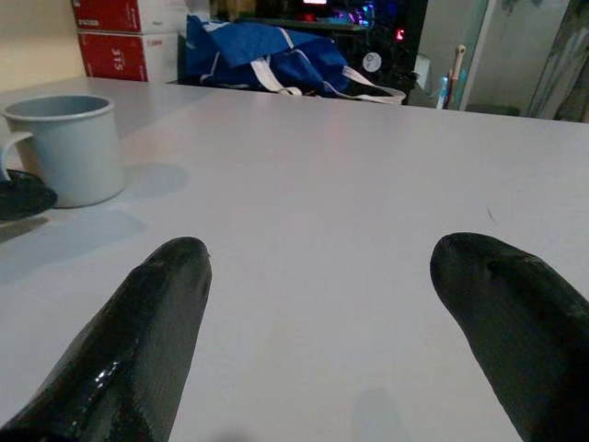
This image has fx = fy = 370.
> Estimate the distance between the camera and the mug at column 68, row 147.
Somewhere near 29.3 centimeters.
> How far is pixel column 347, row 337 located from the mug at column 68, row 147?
Just about 25.6 centimeters.
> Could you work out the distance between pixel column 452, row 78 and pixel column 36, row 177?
About 109.7 centimeters.
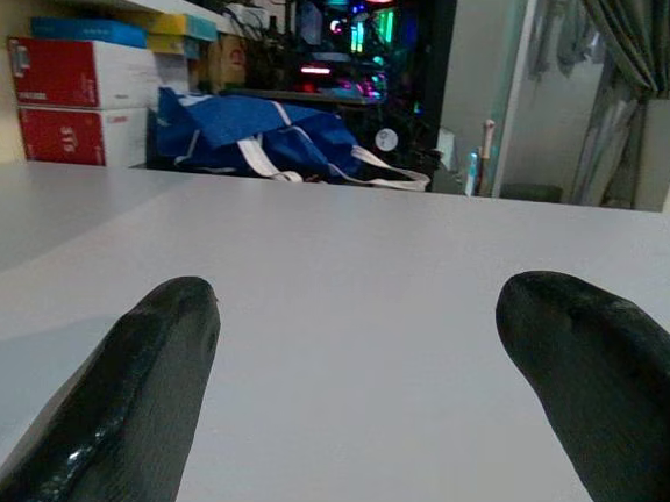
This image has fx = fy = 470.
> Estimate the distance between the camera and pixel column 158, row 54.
Somewhere near 90.8 centimeters.
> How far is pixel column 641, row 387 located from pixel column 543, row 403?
Just about 2.9 centimeters.
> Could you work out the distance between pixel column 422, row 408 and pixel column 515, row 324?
About 17.0 centimeters.
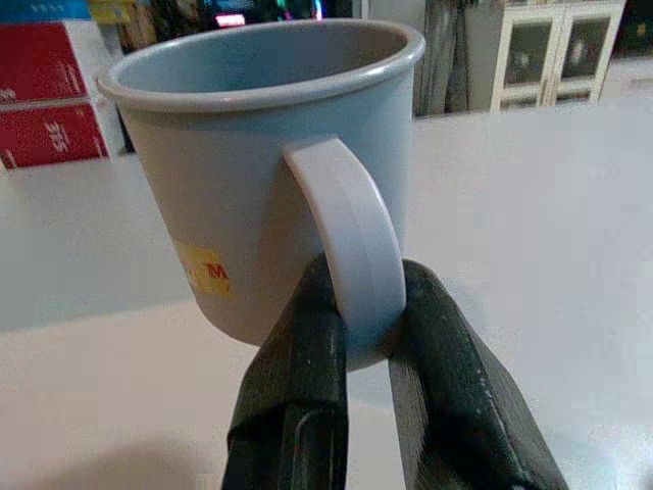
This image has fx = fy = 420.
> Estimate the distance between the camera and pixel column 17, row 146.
Somewhere near 62.6 centimeters.
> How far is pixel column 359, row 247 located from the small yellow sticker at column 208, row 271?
Just about 6.2 centimeters.
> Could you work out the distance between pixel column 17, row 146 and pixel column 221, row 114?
About 71.9 centimeters.
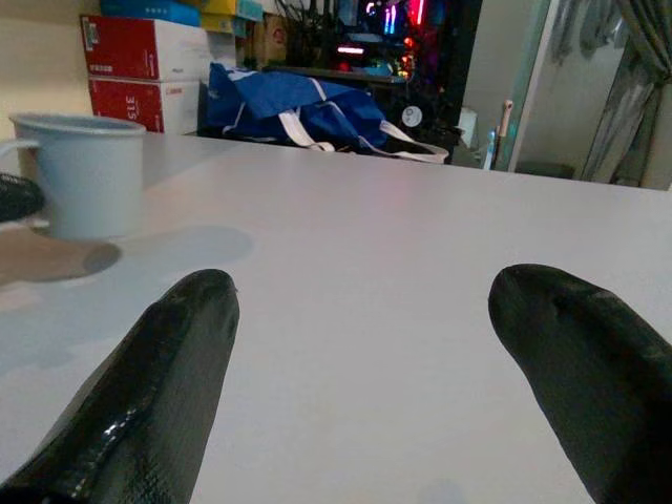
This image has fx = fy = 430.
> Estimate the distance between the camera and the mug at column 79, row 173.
Somewhere near 28.4 centimeters.
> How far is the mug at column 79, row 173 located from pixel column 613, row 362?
Just about 31.5 centimeters.
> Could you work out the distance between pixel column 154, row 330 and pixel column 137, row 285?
About 27.4 centimeters.
